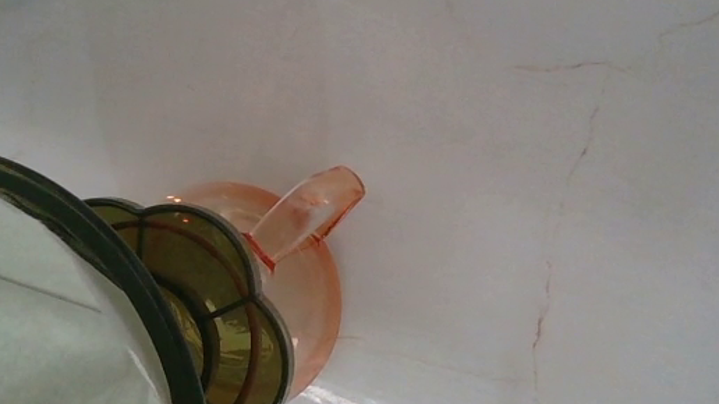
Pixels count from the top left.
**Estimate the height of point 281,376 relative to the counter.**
about 9.2 cm

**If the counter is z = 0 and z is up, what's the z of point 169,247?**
about 9.0 cm

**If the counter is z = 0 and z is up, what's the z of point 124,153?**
about 0.0 cm

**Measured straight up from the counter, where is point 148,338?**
about 16.4 cm

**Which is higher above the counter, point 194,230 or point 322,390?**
point 194,230

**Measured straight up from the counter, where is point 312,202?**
about 6.7 cm

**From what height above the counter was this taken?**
about 24.3 cm

